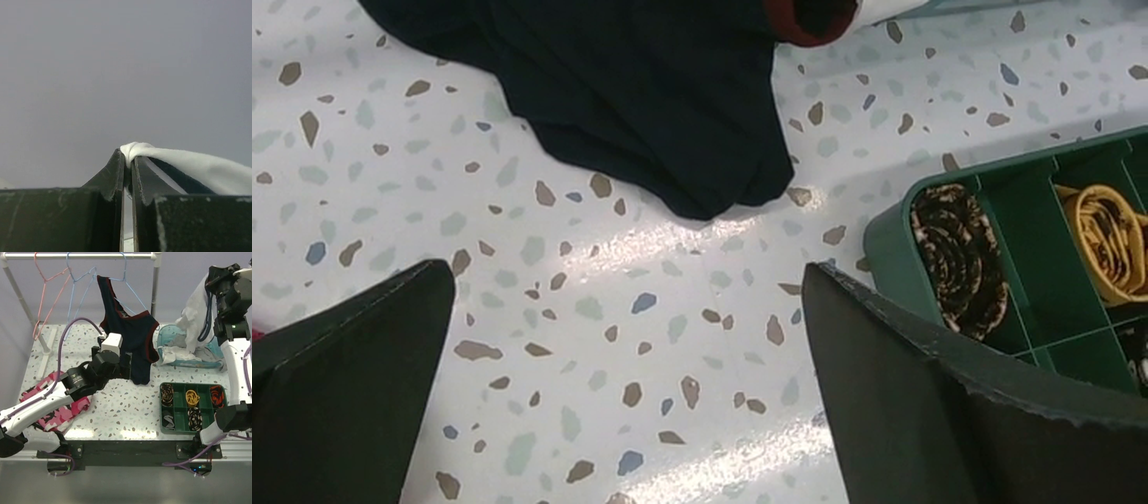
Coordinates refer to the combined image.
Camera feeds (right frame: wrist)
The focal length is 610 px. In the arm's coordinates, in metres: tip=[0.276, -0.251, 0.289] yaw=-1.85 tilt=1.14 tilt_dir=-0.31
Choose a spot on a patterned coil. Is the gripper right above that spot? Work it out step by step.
Patterned coil: at (962, 252)
Where the gripper would land: (606, 332)
Error right in the image ≈ 0.233 m
Error up in the image ≈ 0.050 m
Image right, in the arm's axes = (cos(yaw), sin(yaw)) = (cos(-1.85), sin(-1.85)) = (-0.276, -0.961)
Image up, in the arm's axes = (-sin(yaw), cos(yaw)) = (0.961, -0.276)
Move = error right · image right + error up · image up = 0.233 · (-0.276, -0.961) + 0.050 · (0.961, -0.276) = (-0.016, -0.238) m
Target = tip + move = (0.276, -0.251) + (-0.016, -0.238) = (0.260, -0.489) m
Length of the move = √((-0.016)² + (-0.238)²) = 0.239 m
Lined up (within 0.02 m)? 0.239 ≥ 0.02, so no
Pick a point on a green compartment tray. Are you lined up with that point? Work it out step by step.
Green compartment tray: at (896, 221)
Where the gripper would land: (606, 332)
Error right in the image ≈ 0.178 m
Error up in the image ≈ 0.066 m
Image right, in the arm's axes = (cos(yaw), sin(yaw)) = (cos(-1.85), sin(-1.85)) = (-0.276, -0.961)
Image up, in the arm's axes = (-sin(yaw), cos(yaw)) = (0.961, -0.276)
Move = error right · image right + error up · image up = 0.178 · (-0.276, -0.961) + 0.066 · (0.961, -0.276) = (0.014, -0.189) m
Target = tip + move = (0.276, -0.251) + (0.014, -0.189) = (0.290, -0.440) m
Length of the move = √(0.014² + (-0.189)²) = 0.190 m
Lined up (within 0.02 m)? 0.190 ≥ 0.02, so no
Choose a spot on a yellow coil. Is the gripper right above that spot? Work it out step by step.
Yellow coil: at (1105, 237)
Where the gripper would land: (606, 332)
Error right in the image ≈ 0.345 m
Error up in the image ≈ 0.064 m
Image right, in the arm's axes = (cos(yaw), sin(yaw)) = (cos(-1.85), sin(-1.85)) = (-0.276, -0.961)
Image up, in the arm's axes = (-sin(yaw), cos(yaw)) = (0.961, -0.276)
Move = error right · image right + error up · image up = 0.345 · (-0.276, -0.961) + 0.064 · (0.961, -0.276) = (-0.034, -0.349) m
Target = tip + move = (0.276, -0.251) + (-0.034, -0.349) = (0.242, -0.600) m
Length of the move = √((-0.034)² + (-0.349)²) = 0.351 m
Lined up (within 0.02 m)? 0.351 ≥ 0.02, so no
